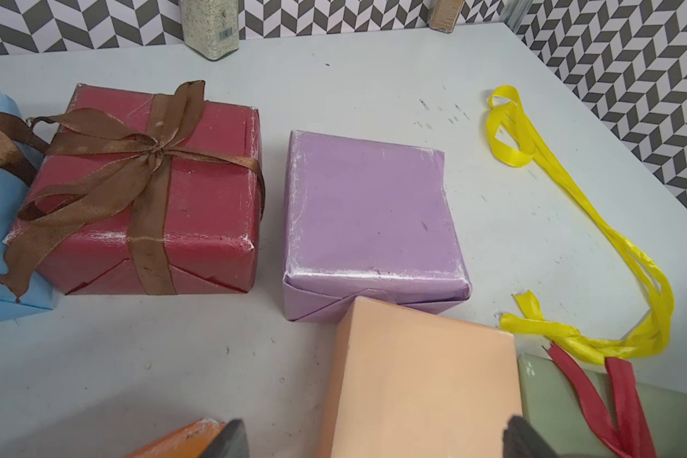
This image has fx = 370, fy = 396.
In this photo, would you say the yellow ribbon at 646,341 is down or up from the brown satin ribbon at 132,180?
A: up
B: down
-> B
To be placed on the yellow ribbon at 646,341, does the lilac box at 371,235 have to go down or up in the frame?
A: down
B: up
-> A
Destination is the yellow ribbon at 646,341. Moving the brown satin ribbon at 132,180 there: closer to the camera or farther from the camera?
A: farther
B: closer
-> A
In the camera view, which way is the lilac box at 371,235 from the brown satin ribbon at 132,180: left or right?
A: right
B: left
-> A
